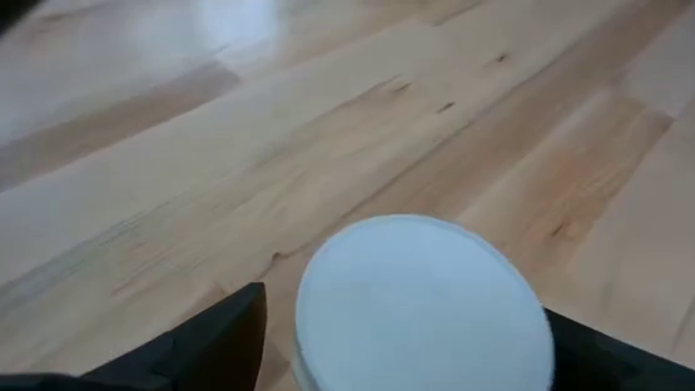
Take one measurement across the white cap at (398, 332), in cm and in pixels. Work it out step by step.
Physical size ~ 4.3 cm
Endpoints: (296, 332), (551, 332)
Apparent size = 551 - 296 = 255 px
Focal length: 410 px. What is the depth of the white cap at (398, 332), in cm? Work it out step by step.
Distance from the camera = focal length * physical size / apparent size = 410 * 4.3 / 255 = 6.9 cm
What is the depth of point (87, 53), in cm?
22.3
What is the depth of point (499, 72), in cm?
25.3
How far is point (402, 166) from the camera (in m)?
0.193
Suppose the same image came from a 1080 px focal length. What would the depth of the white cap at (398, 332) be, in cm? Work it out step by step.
Distance from the camera = focal length * physical size / apparent size = 1080 * 4.3 / 255 = 18.2 cm
